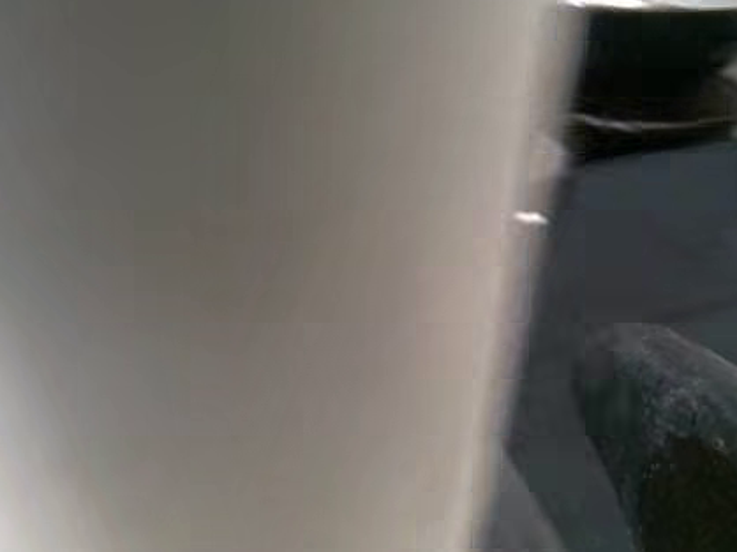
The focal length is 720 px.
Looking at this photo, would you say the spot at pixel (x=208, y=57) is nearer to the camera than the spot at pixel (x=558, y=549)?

Yes

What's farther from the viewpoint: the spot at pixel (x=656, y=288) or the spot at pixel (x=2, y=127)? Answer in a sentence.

In this photo, of the spot at pixel (x=656, y=288) and the spot at pixel (x=2, y=127), the more distant one is the spot at pixel (x=656, y=288).

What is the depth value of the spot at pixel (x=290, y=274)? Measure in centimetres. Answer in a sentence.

The depth at the spot at pixel (x=290, y=274) is 4.2 centimeters.

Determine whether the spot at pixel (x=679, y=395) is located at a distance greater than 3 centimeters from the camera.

Yes

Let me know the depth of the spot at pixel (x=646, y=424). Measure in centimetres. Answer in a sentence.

The distance from the camera to the spot at pixel (x=646, y=424) comes out to 8.0 centimeters.

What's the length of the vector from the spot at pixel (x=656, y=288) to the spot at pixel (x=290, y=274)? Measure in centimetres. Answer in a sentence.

Between the spot at pixel (x=656, y=288) and the spot at pixel (x=290, y=274), the distance is 41.8 centimeters.

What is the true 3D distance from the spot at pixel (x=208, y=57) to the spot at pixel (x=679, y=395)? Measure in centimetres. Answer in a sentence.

The vector from the spot at pixel (x=208, y=57) to the spot at pixel (x=679, y=395) has a length of 6.2 centimeters.

